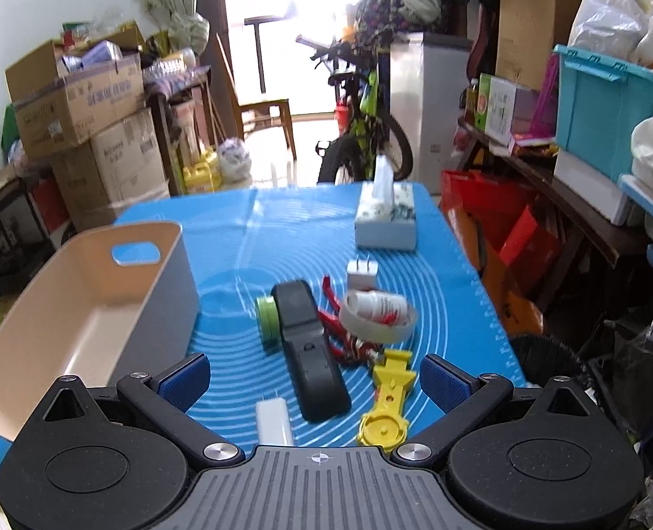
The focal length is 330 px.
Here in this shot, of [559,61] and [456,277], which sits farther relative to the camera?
[559,61]

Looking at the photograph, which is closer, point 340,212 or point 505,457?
point 505,457

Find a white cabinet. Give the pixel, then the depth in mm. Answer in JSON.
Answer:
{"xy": [427, 101], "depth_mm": 1329}

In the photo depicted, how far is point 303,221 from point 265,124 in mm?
2196

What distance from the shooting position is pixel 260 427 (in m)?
0.237

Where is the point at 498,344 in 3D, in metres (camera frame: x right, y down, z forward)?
(0.201, 0.090, 0.337)

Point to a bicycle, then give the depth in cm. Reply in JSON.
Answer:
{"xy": [365, 118], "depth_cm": 104.9}

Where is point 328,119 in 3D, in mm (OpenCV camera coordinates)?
(26, -1439, 3030)

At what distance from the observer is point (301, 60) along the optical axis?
2764mm

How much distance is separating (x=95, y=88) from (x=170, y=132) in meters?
0.594

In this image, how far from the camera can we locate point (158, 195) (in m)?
1.234

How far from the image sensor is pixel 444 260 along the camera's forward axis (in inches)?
18.33

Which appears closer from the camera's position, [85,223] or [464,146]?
[85,223]

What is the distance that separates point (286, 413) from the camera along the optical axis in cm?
24.8

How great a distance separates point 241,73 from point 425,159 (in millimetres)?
2186

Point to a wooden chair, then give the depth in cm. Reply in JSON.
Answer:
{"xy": [288, 121], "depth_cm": 198.5}

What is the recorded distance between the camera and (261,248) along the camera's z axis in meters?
0.511

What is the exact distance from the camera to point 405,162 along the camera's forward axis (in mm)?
1543

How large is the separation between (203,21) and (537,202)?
1.941 m

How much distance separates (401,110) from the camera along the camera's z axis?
1.717 meters
